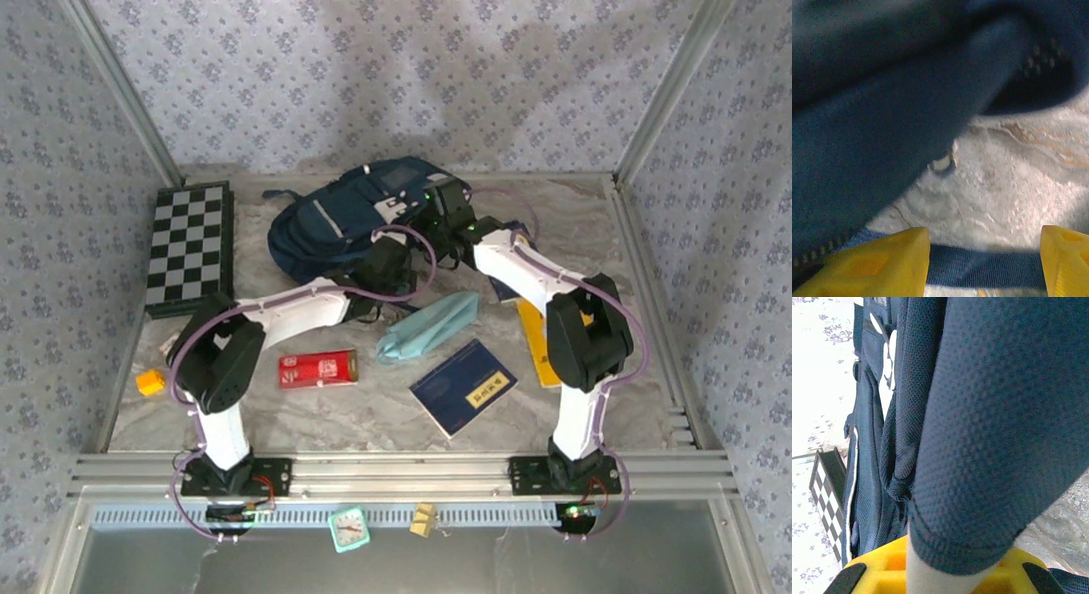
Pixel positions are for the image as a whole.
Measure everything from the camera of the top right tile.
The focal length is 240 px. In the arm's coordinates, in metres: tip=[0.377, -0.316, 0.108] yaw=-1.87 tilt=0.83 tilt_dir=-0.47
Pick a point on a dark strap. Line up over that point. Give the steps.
Dark strap: at (959, 270)
Where the gripper would land: (958, 238)
Error right in the image ≈ 0.000 m
Error up in the image ≈ -0.021 m
Image right, in the arm's axes = (cos(yaw), sin(yaw)) = (cos(-1.87), sin(-1.87)) = (-0.295, -0.956)
Image up, in the arm's axes = (-sin(yaw), cos(yaw)) = (0.956, -0.295)
Move = error right × image right + error up × image up = 0.000 × (-0.295, -0.956) + (-0.021) × (0.956, -0.295) = (-0.020, 0.006) m
New position = tip + move = (0.377, -0.316) + (-0.020, 0.006) = (0.357, -0.310) m
Length of the move = √((-0.020)² + 0.006²) = 0.021 m
Lined up already (within 0.02 m)? 0.021 ≥ 0.02, so no
